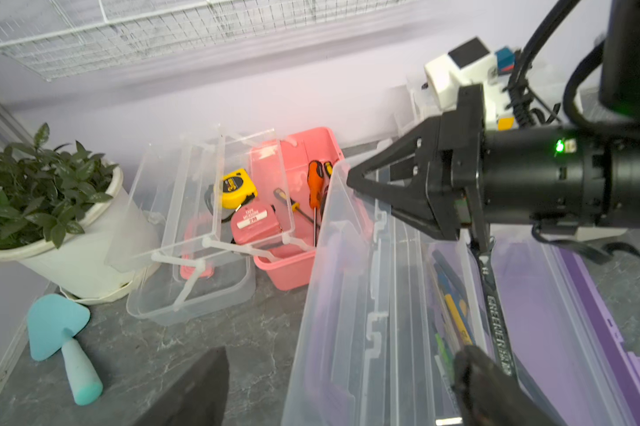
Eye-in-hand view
Euclidean distance, fingertips → the pink tape measure at pixel <253, 226>?
30.4 cm
Euclidean distance, fingertips → the orange screwdriver at pixel <314, 183>?
43.9 cm
Euclidean distance, fingertips → the yellow tape measure at pixel <236, 183>?
37.6 cm
